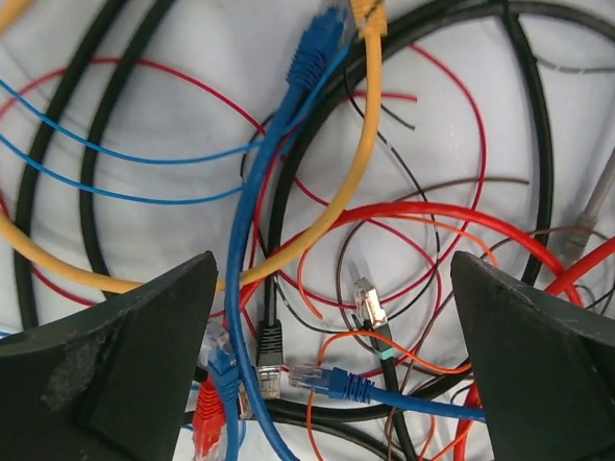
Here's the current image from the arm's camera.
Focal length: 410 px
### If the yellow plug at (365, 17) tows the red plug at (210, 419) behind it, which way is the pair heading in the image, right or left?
right

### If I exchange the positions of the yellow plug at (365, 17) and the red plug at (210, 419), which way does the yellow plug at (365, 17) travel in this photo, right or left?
left

